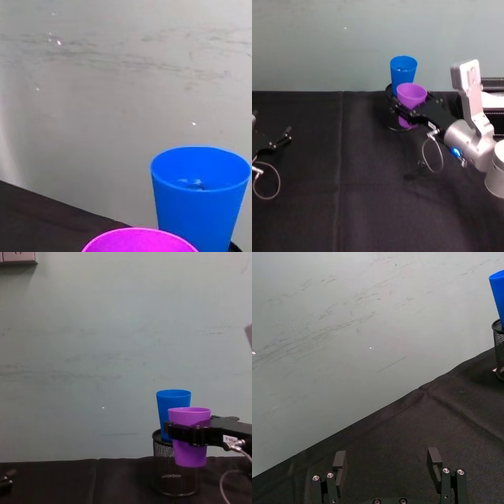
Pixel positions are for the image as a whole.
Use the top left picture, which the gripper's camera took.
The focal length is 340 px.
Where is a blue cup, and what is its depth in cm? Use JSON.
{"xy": [200, 197], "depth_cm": 19.1}
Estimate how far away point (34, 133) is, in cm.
91.7
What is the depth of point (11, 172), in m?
1.056
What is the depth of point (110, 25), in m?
0.660
